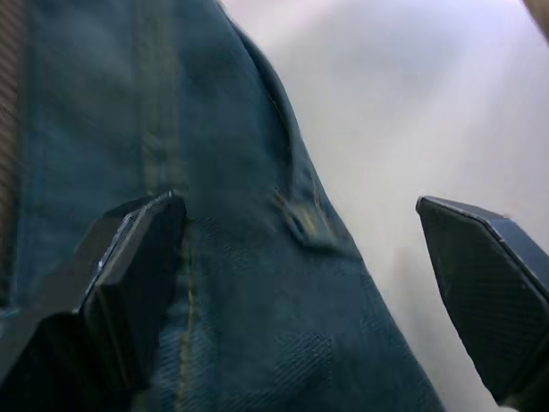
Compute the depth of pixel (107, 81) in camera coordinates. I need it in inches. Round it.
Around 5 inches.
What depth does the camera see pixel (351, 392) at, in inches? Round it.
About 3 inches from the camera.
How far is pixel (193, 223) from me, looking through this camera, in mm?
102 millimetres.
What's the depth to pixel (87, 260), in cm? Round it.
6 centimetres, roughly.
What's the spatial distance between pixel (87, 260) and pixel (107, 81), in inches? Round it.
The distance is about 4 inches.
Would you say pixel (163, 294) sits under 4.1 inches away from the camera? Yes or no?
Yes.
